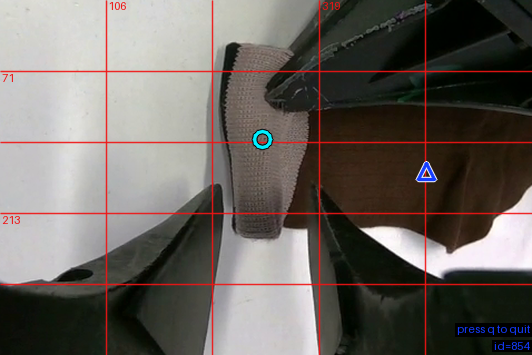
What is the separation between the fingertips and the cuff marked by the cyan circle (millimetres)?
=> Approximately 22 millimeters.
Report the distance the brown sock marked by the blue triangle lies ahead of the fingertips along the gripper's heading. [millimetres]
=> Approximately 46 millimeters.
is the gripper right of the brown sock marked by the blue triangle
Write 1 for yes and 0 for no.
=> 0
